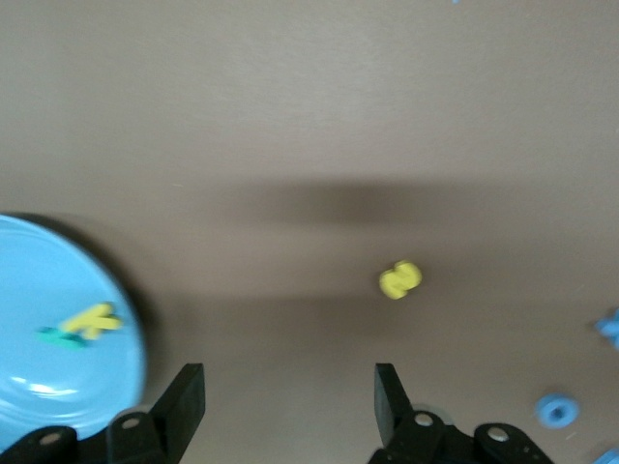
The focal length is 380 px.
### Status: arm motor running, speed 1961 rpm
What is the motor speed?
1961 rpm

### The surface at (380, 285) — depth, in centimetres?
26.4 centimeters

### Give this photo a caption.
A robot gripper hovers over a plain surface scattered with small colourful pieces and a round dish.

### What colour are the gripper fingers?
Black

### The surface at (335, 291) to the blue plate at pixel (40, 388), how far, in centimetres?
24.9 centimeters

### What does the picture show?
It shows two gripper fingers above a greyish-brown surface, with a blue round dish holding yellow and green pieces on the left, a yellow piece near the middle and small blue pieces on the right.

